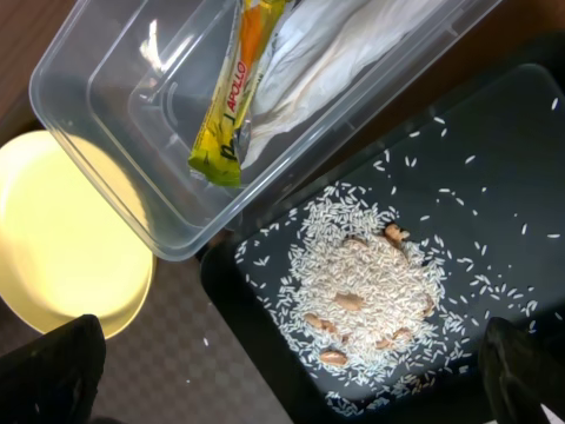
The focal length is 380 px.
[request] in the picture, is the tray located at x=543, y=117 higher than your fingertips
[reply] Yes.
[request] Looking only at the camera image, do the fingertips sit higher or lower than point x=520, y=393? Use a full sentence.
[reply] The fingertips are higher in the camera image.
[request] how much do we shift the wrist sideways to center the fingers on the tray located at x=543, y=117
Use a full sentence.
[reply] The left-right offset of the tray located at x=543, y=117 with respect to the end effector is 155 millimeters to the right.
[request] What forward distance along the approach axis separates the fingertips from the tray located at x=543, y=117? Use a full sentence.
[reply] Ignoring sideways offset, the tray located at x=543, y=117 is ahead of the fingertips along the tool axis by 163 millimeters.
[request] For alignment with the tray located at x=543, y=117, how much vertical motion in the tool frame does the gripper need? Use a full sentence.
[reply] According to the wrist camera, the tray located at x=543, y=117 sits relative to the claw's center line at 27 millimeters up.
